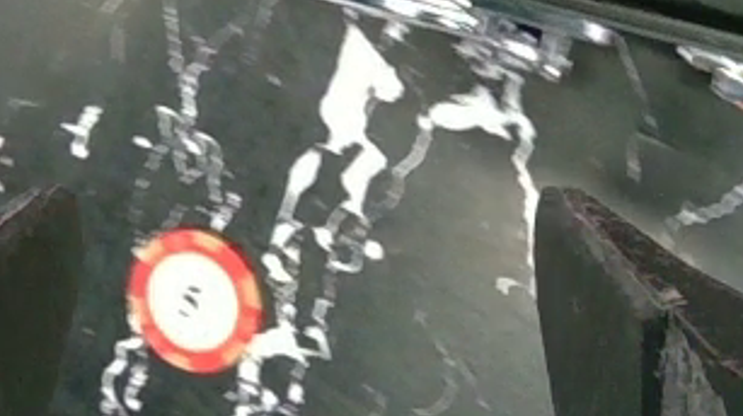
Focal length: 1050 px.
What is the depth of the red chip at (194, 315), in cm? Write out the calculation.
Actual size ≈ 3.9 cm
Opposite edges: (194, 230), (194, 371)
Size in the image = 371 − 230 = 141 px
Distance = focal length × actual size / size in the image = 1050 × 3.9 / 141 = 29.0 cm
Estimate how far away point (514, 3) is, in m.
0.212
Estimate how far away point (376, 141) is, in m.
0.268
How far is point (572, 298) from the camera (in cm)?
12.4
